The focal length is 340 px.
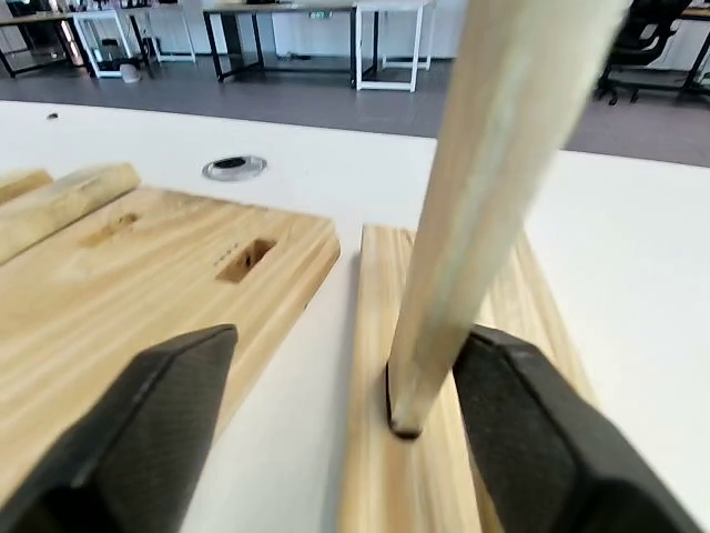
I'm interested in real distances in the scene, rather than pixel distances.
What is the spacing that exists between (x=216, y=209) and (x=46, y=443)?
0.448 ft

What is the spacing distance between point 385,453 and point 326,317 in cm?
7.8

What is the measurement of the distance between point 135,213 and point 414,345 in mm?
194

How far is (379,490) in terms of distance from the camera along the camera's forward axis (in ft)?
0.299

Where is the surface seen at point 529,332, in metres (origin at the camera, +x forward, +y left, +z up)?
(0.138, -0.073, -0.018)

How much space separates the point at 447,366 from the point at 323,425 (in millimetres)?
63

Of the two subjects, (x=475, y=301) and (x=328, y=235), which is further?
(x=328, y=235)

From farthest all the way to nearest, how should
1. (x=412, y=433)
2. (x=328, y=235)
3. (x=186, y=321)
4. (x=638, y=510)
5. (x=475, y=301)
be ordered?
(x=328, y=235)
(x=186, y=321)
(x=412, y=433)
(x=475, y=301)
(x=638, y=510)

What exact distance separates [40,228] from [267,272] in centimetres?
13.4

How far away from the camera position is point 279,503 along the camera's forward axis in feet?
0.346

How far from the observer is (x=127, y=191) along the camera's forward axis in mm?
223

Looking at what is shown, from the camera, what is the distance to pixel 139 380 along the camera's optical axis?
0.203 feet

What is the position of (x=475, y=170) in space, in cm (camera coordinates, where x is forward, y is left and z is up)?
(5.6, -2.0, 2.0)

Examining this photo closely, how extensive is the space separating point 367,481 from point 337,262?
4.80 inches

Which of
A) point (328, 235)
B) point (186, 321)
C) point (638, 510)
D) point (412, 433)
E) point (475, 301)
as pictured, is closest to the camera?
point (638, 510)

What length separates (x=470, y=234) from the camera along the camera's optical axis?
62mm

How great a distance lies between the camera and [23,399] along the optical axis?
110 mm

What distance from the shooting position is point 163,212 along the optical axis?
0.653 feet

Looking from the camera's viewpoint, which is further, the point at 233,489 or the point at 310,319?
the point at 310,319

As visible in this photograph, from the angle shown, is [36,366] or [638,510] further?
[36,366]

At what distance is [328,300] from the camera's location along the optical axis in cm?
17.2

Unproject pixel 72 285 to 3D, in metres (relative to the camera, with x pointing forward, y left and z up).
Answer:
(0.152, 0.126, 0.002)

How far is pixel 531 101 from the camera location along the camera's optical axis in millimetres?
48
